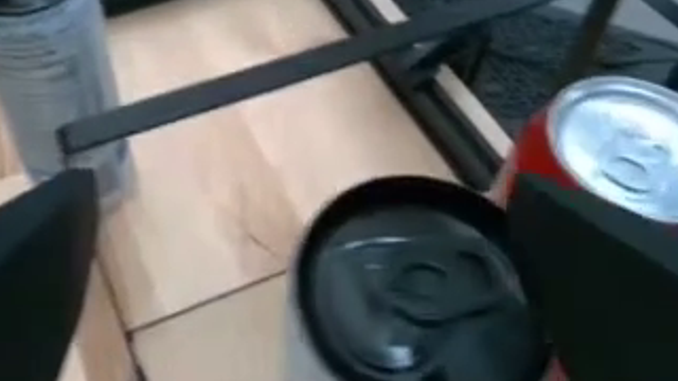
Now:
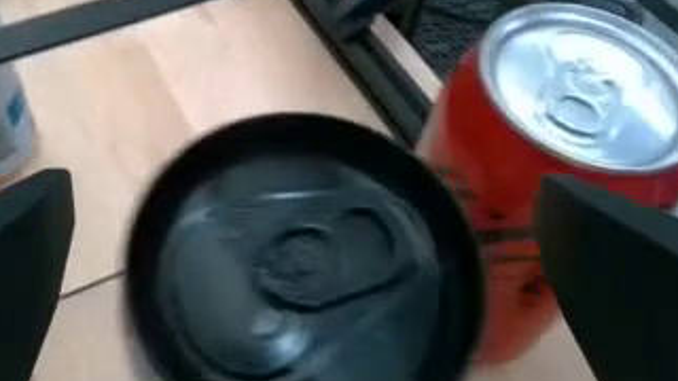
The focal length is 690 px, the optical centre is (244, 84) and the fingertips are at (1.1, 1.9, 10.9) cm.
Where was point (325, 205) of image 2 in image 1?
[440, 248]
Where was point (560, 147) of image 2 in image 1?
[616, 200]
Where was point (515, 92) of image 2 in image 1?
[577, 153]
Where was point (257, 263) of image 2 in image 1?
[390, 288]
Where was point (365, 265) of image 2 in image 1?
[471, 293]
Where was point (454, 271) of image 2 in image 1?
[535, 301]
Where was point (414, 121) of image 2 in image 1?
[476, 164]
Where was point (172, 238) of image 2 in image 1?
[322, 266]
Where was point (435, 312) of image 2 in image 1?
[522, 330]
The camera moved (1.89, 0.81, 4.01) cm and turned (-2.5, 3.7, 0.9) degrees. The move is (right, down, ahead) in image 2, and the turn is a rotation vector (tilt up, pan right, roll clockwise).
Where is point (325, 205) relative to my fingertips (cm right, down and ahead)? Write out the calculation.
Same point in image 1: (440, 248)
Lens distortion: small
Corrected for the turn = (440, 248) rotated by (2.5, -3.7, -0.9) degrees = (393, 211)
Parallax in x = 393 − 325 = 68 px
Pixels from centre = 393 − 244 = 149 px
Depth = (focal length × move right − pixels from centre × move ahead) / parallax = (690 × 1.89 − 149 × 4.01) / 68 = (1304.1 − 597.49) / 68 = 706.61 / 68 = 10.4 cm
Right of the camera = (x − centre x) × depth / focal length = (325 − 244) × 10.4 / 690 = 1.2 cm
Down from the camera = (y − centre y) × depth / focal length = (205 − 84) × 10.4 / 690 = 1.8 cm
From the fingertips = (right, down, depth) − fingertips = (1.2, 1.8, 10.4) − (1.1, 1.9, 10.9) = (0.1, -0.1, -0.5) cm
Is that point where the fingertips would close? yes
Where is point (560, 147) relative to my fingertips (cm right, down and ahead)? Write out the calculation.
Same point in image 1: (616, 200)
Lens distortion: small, but there's too little parallax to triangulate reliably
Depth by eye ≈ 15.8 cm
Right of the camera = (x − centre x) × depth / focal length = (560 − 244) × 15.8 / 690 = 7.2 cm
Down from the camera = (y − centre y) × depth / focal length = (147 − 84) × 15.8 / 690 = 1.4 cm
From the fingertips = (right, down, depth) − fingertips = (7.2, 1.4, 15.8) − (1.1, 1.9, 10.9) = (6.1, -0.5, 4.9) cm
Is that point where the fingertips would close? no
